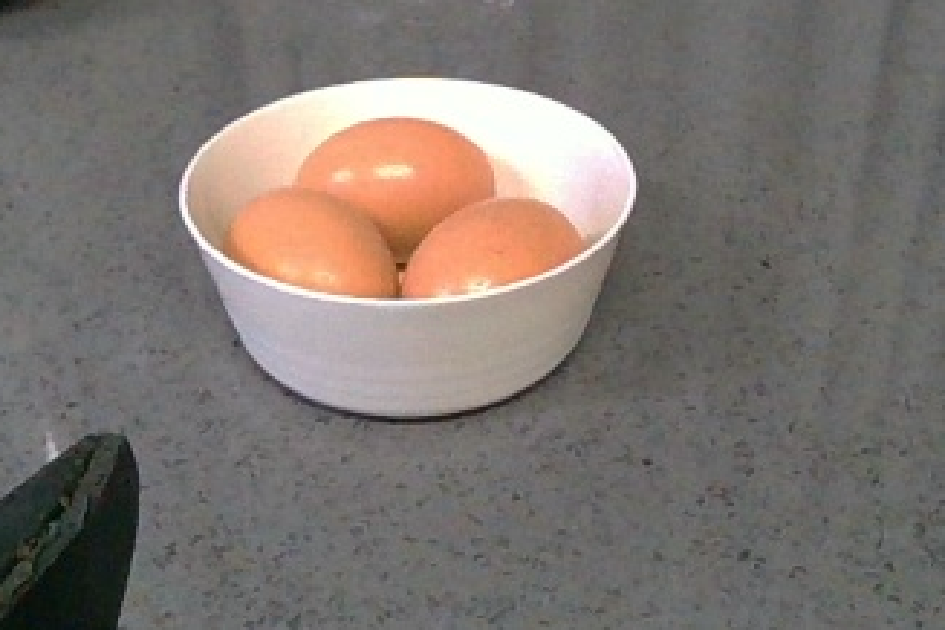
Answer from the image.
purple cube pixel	Not visible
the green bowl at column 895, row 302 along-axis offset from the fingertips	No green bowl visible
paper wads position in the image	Not visible
